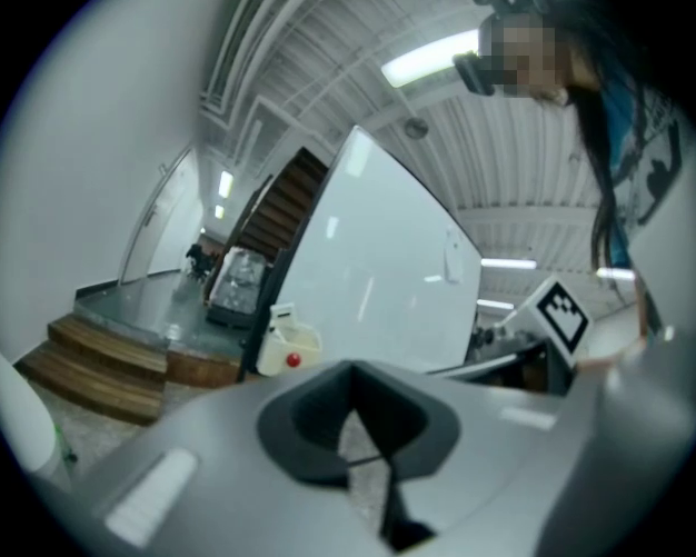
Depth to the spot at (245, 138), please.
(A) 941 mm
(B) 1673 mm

B

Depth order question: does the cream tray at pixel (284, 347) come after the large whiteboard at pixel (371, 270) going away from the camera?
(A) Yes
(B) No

B

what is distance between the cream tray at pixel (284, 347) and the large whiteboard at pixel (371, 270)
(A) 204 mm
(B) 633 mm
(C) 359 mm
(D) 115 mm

C

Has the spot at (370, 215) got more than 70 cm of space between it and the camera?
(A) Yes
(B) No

B

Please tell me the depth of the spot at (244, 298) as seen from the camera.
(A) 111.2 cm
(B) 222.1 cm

B

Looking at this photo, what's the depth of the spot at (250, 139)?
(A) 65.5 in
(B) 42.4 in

A

